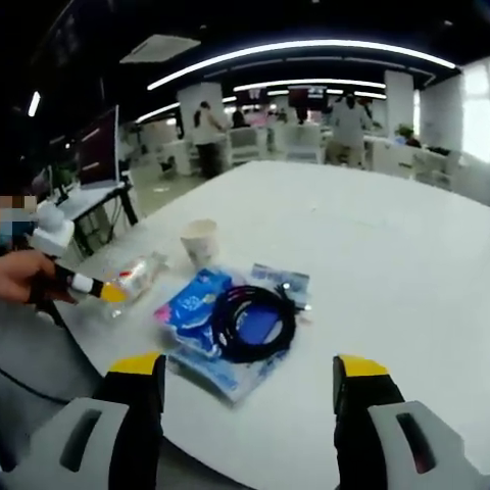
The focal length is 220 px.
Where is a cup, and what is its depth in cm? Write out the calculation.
Position in the image: (200, 257)
Edges: (184, 245), (217, 243)
Size in the image = √((217 - 184)² + (245 - 243)²) = 33 px
Physical size ≈ 5.7 cm
Distance = focal length × physical size / size in the image = 220 × 5.7 / 33 = 38.0 cm
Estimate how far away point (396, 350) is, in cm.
21.6
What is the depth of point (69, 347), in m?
0.270
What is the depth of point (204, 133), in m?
2.886
